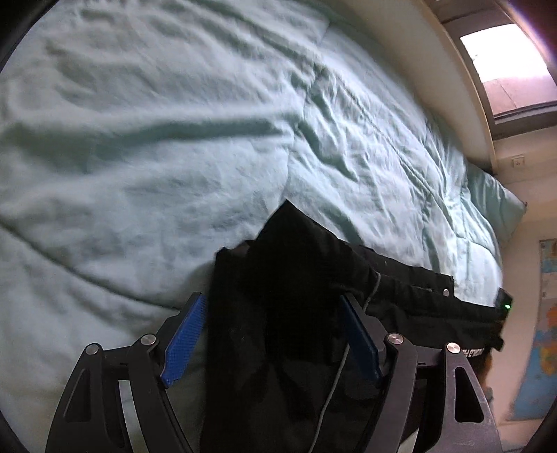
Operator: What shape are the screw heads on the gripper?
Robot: The screw heads are round.
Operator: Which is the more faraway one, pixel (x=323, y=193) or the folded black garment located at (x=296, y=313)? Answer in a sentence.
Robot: As for pixel (x=323, y=193) and the folded black garment located at (x=296, y=313), the farther away is pixel (x=323, y=193).
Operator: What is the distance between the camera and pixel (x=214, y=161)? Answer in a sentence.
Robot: Pixel (x=214, y=161) has a depth from the camera of 12.8cm.
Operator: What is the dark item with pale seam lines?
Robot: It is a black garment.
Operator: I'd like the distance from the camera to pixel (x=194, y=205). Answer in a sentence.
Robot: Pixel (x=194, y=205) sits 12.0cm from the camera.
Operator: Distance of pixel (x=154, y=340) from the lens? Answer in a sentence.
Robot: The camera's distance to pixel (x=154, y=340) comes out to 6.7cm.
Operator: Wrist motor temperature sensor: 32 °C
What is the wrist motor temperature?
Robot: The wrist motor temperature is 32 °C.
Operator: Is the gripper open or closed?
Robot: It is open.
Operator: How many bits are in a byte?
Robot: Eight bits
